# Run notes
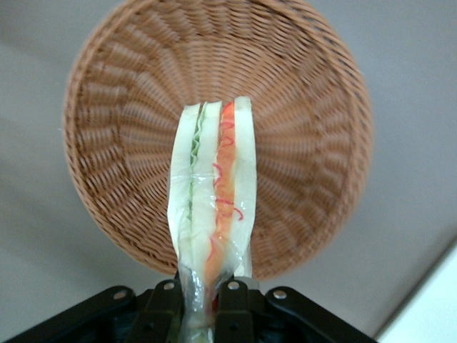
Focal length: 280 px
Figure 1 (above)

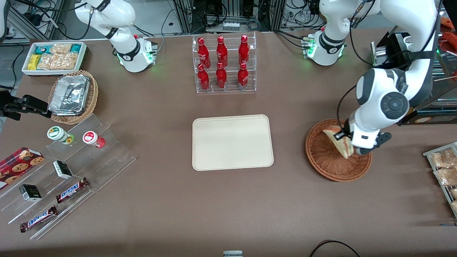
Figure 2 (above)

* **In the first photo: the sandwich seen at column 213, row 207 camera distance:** 5.5 inches
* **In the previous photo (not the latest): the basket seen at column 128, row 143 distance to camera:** 12.3 inches
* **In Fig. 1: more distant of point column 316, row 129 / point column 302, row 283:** Point column 302, row 283
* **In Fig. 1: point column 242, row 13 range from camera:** 9.5 inches
